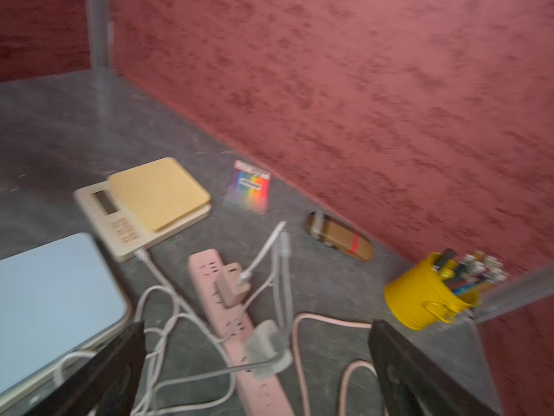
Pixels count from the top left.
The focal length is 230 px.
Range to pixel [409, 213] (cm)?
59.4
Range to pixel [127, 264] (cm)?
32.0
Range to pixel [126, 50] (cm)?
60.6
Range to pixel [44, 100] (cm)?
44.2
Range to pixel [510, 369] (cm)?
55.5
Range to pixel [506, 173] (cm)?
49.5
